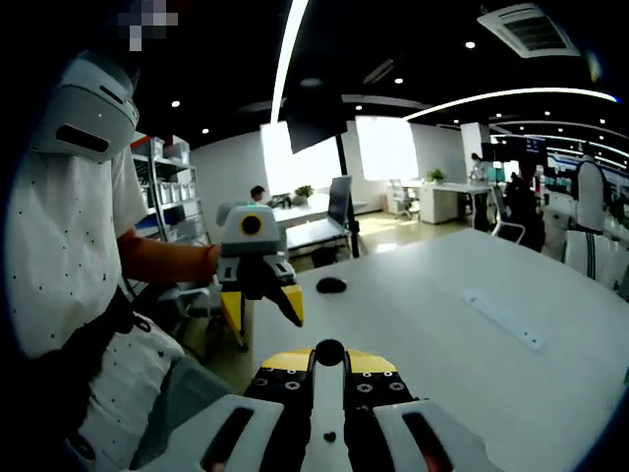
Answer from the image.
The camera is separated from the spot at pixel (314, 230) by 40 inches.
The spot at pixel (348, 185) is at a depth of 35 inches.
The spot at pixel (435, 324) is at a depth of 17 inches.
